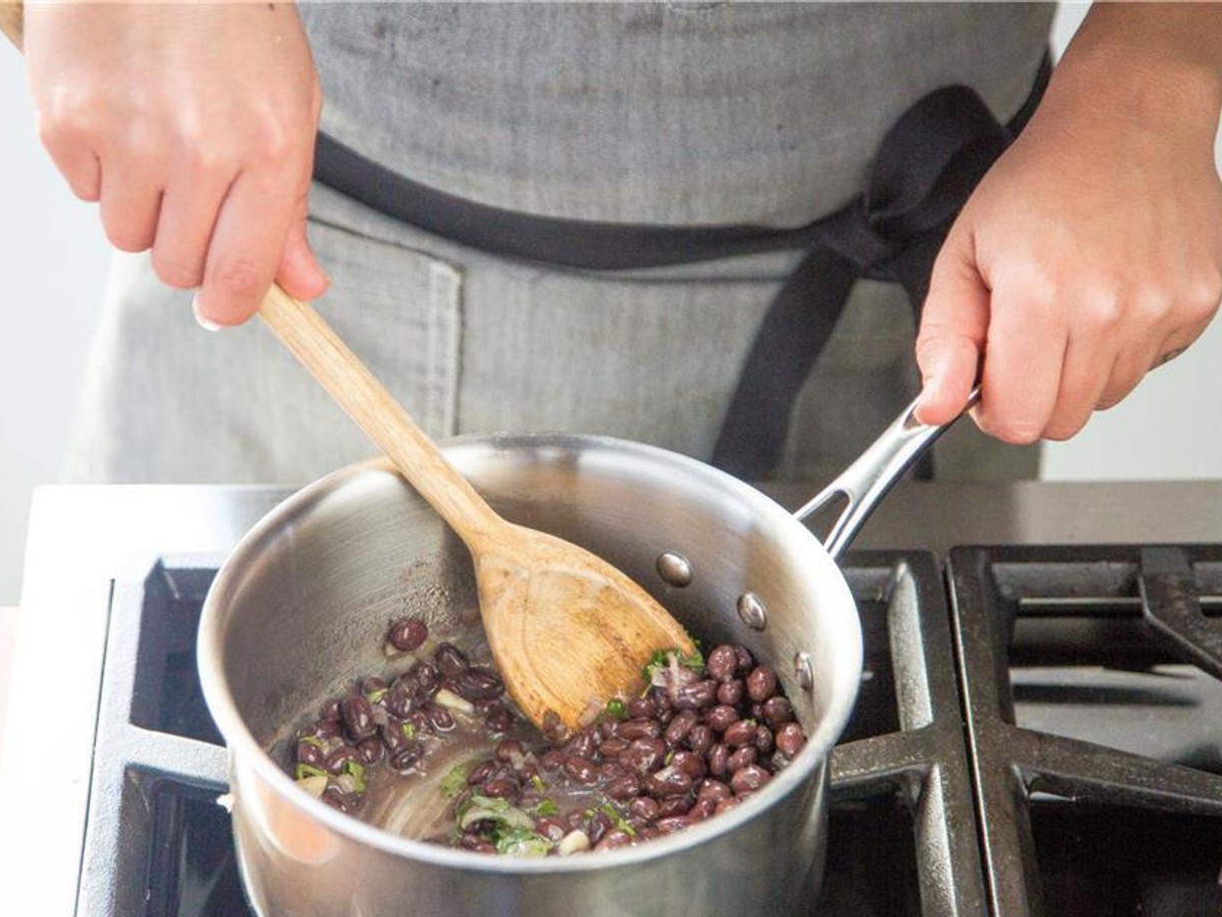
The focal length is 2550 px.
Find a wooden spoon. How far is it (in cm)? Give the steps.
Position in the image: (515, 566)
Edge pixels: (268, 294), (630, 694)
Apparent span = √((630 − 268)² + (694 − 294)²) = 539 px
Real span ≈ 16.0 cm
Distance = focal length × real span / apparent span = 2550 × 16.0 / 539 = 75.7 cm
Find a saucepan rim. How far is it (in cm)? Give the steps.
Position in the image: (477, 860)
Edge pixels: (198, 655), (862, 660)
Apparent span = √((862 − 198)² + (660 − 655)²) = 664 px
Real span ≈ 17.0 cm
Distance = focal length × real span / apparent span = 2550 × 17.0 / 664 = 65.3 cm
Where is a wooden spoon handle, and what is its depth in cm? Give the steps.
Position in the image: (377, 413)
Edge pixels: (269, 288), (485, 538)
Apparent span = √((485 − 269)² + (538 − 288)²) = 330 px
Real span ≈ 9.4 cm
Distance = focal length × real span / apparent span = 2550 × 9.4 / 330 = 72.6 cm
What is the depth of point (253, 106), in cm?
70.4
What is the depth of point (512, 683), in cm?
77.2
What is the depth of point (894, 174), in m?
0.891
